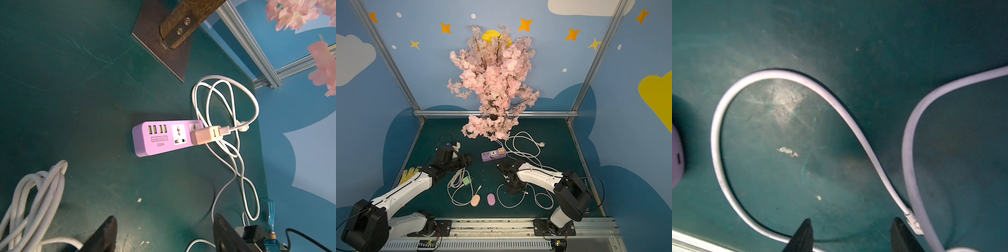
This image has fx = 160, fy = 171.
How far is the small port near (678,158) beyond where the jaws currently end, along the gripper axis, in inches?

1.0

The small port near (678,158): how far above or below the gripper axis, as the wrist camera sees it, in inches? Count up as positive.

+1.1

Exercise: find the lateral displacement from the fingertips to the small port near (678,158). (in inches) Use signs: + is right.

-4.5

